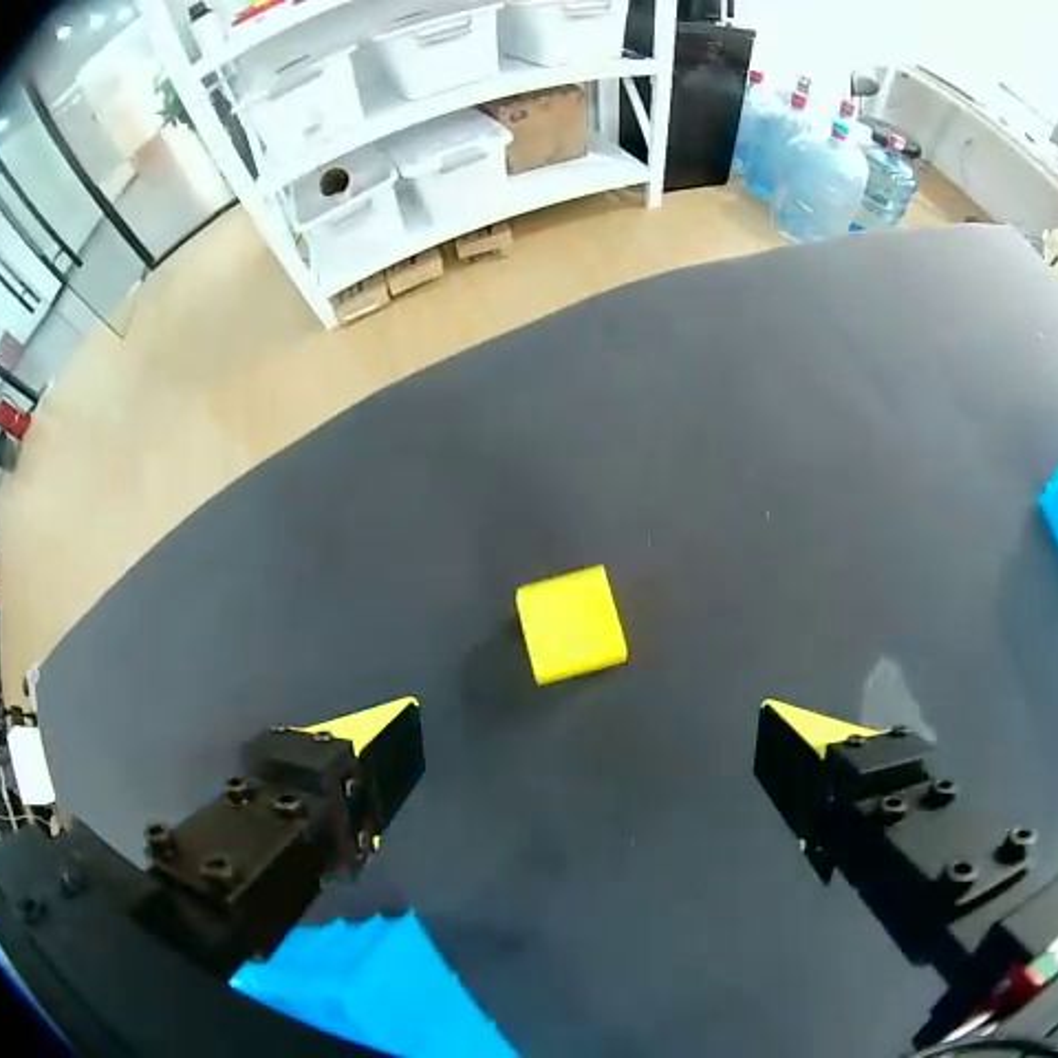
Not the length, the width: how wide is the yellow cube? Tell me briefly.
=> About 3.0 cm across.
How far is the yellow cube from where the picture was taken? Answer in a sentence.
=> I'd estimate 14.5 cm.
